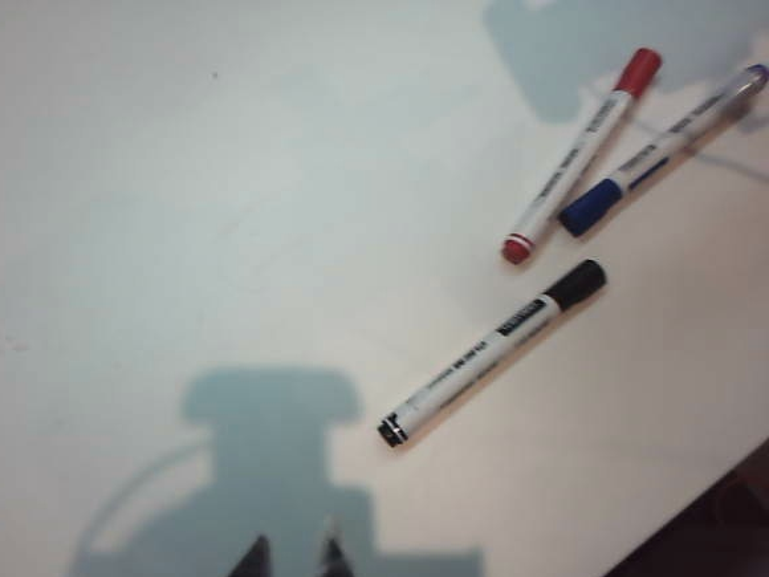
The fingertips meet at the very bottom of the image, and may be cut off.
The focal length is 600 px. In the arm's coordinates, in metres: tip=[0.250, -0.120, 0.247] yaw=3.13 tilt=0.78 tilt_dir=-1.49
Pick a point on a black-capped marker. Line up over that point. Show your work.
Black-capped marker: pixel (585, 279)
Spot straight below the gripper: (373, 512)
Error right in the picture: about 0.110 m
Error up in the picture: about 0.119 m
Picture right, in the arm's axes = (cos(yaw), sin(yaw)) = (cos(3.13), sin(3.13)) = (-1.000, 0.012)
Picture up, in the arm's axes = (-sin(yaw), cos(yaw)) = (-0.012, -1.000)
Move = error right * picture right + error up * picture up = 0.110 * (-1.000, 0.012) + 0.119 * (-0.012, -1.000) = (-0.111, -0.118) m
Target = tip + move = (0.250, -0.120) + (-0.111, -0.118) = (0.139, -0.238) m
Distance to move = sqrt((-0.111)^2 + (-0.118)^2) = 0.162 m
Lined up before the move (within 0.02 m)? 0.162 >= 0.02, so no
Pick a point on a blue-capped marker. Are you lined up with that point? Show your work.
Blue-capped marker: pixel (585, 212)
Spot straight below the gripper: (373, 512)
Error right in the picture: about 0.111 m
Error up in the picture: about 0.156 m
Picture right, in the arm's axes = (cos(yaw), sin(yaw)) = (cos(3.13), sin(3.13)) = (-1.000, 0.012)
Picture up, in the arm's axes = (-sin(yaw), cos(yaw)) = (-0.012, -1.000)
Move = error right * picture right + error up * picture up = 0.111 * (-1.000, 0.012) + 0.156 * (-0.012, -1.000) = (-0.113, -0.155) m
Target = tip + move = (0.250, -0.120) + (-0.113, -0.155) = (0.137, -0.275) m
Distance to move = sqrt((-0.113)^2 + (-0.155)^2) = 0.192 m
Lined up (within 0.02 m)? 0.192 >= 0.02, so no
